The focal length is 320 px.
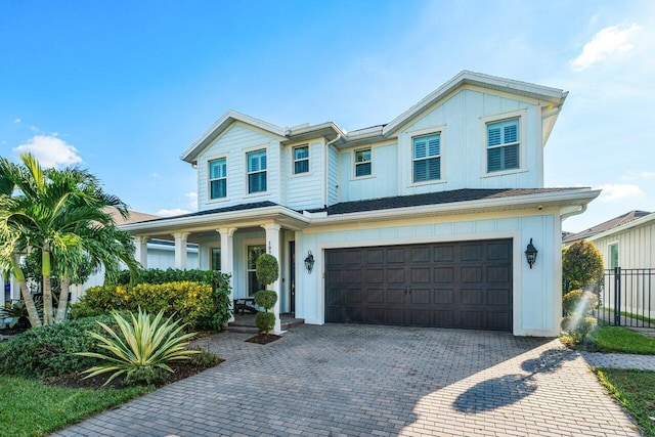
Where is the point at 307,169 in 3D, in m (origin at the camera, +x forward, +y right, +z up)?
(10.73, -0.67, 1.65)

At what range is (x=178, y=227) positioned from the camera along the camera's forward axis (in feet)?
32.7

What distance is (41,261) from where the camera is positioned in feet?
20.9

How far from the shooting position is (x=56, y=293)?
11023 millimetres

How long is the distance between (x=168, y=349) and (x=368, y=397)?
352cm

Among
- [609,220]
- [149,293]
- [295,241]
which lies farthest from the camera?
[609,220]

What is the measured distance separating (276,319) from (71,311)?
5.33 metres

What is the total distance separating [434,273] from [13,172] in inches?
366

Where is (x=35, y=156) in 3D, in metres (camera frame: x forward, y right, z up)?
(6.12, -5.61, 1.20)

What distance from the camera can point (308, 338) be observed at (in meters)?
7.75

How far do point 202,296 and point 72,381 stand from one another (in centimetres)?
335

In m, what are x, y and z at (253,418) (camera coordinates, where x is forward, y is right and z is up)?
(3.67, -0.85, -2.29)

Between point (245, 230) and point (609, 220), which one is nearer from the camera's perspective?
point (245, 230)

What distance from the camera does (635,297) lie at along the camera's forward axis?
10984 mm

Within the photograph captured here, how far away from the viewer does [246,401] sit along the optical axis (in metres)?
4.12

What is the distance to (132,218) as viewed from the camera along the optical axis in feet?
55.6

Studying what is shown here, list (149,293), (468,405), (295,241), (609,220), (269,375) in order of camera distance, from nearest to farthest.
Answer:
1. (468,405)
2. (269,375)
3. (149,293)
4. (295,241)
5. (609,220)

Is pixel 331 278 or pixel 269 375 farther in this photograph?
pixel 331 278

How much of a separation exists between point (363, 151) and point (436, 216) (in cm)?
391

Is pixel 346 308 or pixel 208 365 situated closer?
pixel 208 365

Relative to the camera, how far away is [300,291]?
9.74m

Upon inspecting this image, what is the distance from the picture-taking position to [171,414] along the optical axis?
3.80 metres

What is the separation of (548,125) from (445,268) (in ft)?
18.9
